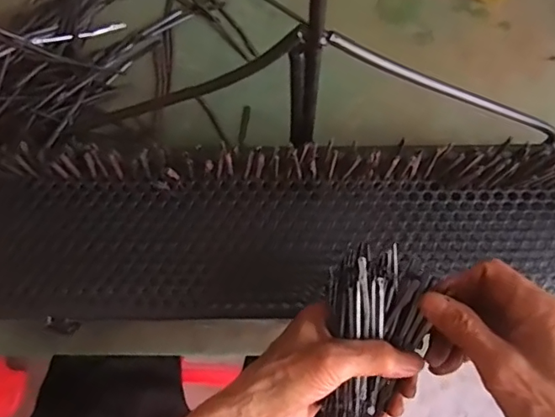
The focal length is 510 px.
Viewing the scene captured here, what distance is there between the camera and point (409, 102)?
1.765 ft

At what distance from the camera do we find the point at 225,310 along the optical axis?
41.0cm

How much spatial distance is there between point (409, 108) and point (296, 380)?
0.329 m

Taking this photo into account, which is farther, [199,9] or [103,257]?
[199,9]

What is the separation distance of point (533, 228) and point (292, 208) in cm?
19.9

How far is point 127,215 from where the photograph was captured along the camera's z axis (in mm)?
429

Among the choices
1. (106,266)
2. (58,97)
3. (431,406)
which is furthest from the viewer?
(431,406)

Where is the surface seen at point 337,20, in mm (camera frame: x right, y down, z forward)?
(64, -199, 543)

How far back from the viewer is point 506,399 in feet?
0.943

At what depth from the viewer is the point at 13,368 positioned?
3.236 feet

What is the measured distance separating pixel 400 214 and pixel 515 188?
0.100 m

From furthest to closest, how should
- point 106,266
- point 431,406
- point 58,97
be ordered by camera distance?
1. point 431,406
2. point 58,97
3. point 106,266

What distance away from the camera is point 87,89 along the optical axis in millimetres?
530

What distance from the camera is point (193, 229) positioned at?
1.383ft

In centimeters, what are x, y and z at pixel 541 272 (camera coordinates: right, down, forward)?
(21.1, 5.2, 41.2)

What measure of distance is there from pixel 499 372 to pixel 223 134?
0.347 meters

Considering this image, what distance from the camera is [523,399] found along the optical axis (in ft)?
0.924

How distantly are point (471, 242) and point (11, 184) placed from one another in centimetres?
38.8

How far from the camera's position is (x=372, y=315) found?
1.093 ft

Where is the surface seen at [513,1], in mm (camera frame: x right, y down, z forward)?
(258, -226, 559)

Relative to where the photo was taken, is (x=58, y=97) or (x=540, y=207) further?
(x=58, y=97)

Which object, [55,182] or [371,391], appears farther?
[55,182]

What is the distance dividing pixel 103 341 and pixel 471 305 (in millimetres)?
331
